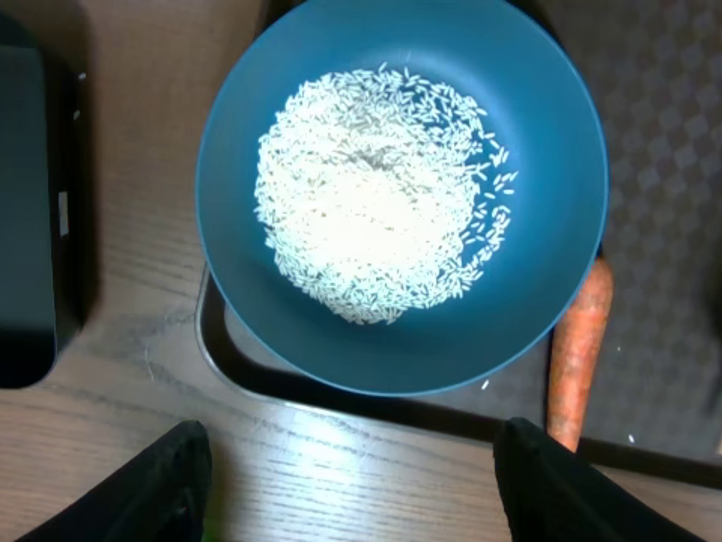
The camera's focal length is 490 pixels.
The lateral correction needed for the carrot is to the right.
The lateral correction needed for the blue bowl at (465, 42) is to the right.
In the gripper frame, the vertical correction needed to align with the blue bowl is 2.7 in up.
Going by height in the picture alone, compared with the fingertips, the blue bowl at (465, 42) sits higher.
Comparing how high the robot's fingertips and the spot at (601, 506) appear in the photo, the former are higher.
